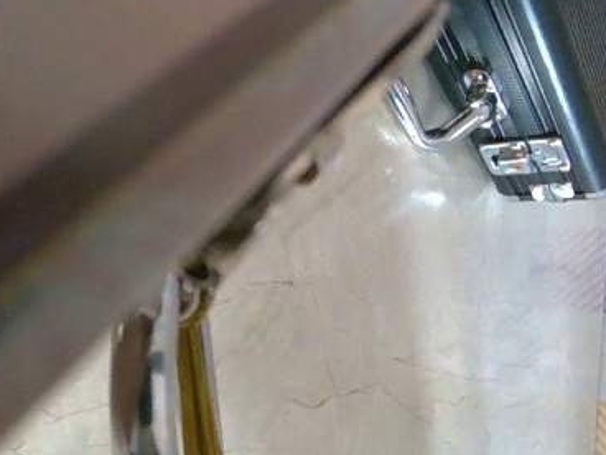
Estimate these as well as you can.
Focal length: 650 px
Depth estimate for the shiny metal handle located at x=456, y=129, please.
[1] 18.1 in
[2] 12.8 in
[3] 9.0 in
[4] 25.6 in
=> 2
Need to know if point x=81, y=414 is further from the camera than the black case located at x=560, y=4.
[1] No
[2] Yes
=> 1
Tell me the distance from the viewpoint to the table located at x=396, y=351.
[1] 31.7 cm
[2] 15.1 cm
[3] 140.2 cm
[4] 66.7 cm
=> 1
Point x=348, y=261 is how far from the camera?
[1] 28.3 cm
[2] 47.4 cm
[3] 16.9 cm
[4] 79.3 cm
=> 1
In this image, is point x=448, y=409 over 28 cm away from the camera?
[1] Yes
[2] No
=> 1
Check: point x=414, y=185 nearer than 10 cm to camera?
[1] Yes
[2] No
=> 2
